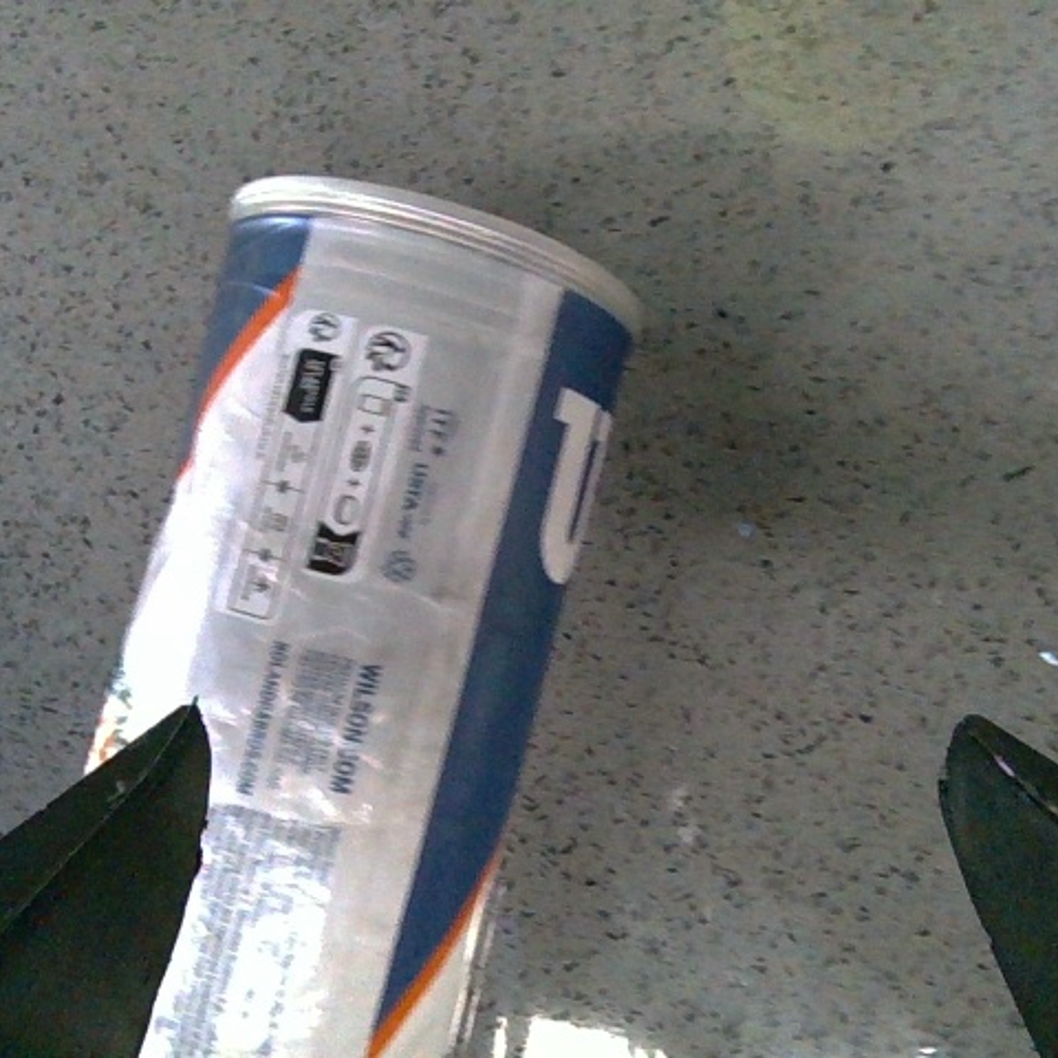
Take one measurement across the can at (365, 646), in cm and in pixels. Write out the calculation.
Real span ≈ 6.7 cm
Edge pixels: (142, 590), (539, 691)
Apparent span = √((539 − 142)² + (691 − 590)²) = 410 px
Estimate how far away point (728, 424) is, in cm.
18.7
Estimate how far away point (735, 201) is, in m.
0.19
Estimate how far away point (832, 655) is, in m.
0.18
